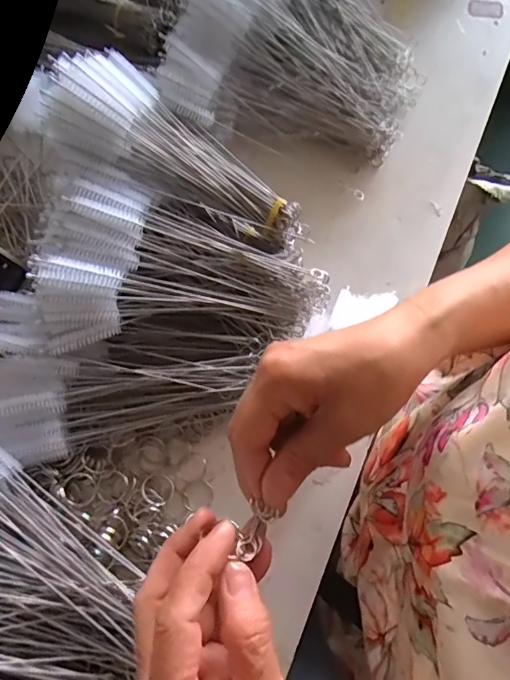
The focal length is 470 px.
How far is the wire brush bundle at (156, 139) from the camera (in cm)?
36.6
